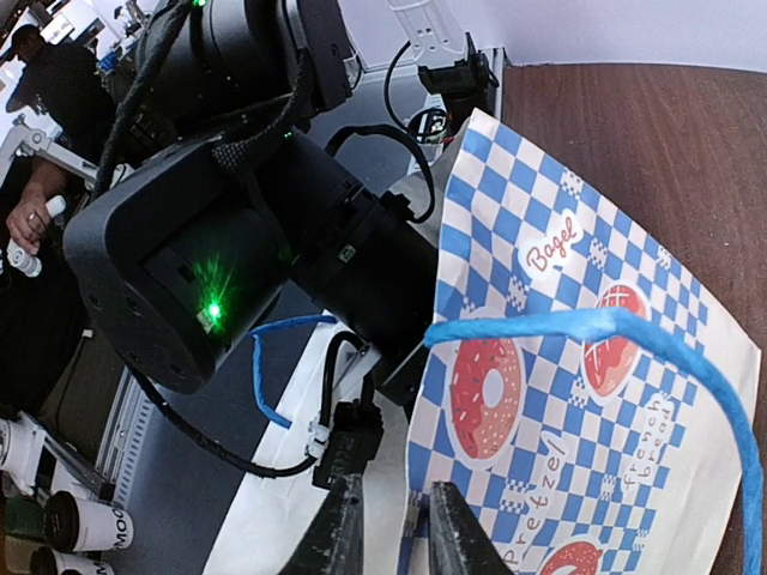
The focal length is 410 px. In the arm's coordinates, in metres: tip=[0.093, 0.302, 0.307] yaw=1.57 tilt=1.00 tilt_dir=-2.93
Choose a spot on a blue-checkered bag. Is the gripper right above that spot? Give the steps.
Blue-checkered bag: pixel (555, 407)
Going straight down, the gripper lands at: (498, 501)
Gap right in the image ≈ 0.047 m
Gap up in the image ≈ 0.034 m
Image right, in the arm's axes = (cos(yaw), sin(yaw)) = (cos(1.57), sin(1.57)) = (0.001, 1.000)
Image up, in the arm's axes = (-sin(yaw), cos(yaw)) = (-1.000, 0.001)
Move = gap right * image right + gap up * image up = 0.047 * (0.001, 1.000) + 0.034 * (-1.000, 0.001) = (-0.034, 0.047) m
New position = tip + move = (0.093, 0.302) + (-0.034, 0.047) = (0.059, 0.349) m
Length of the move = sqrt((-0.034)^2 + 0.047^2) = 0.058 m
Lined up (within 0.02 m)? 0.058 >= 0.02, so no
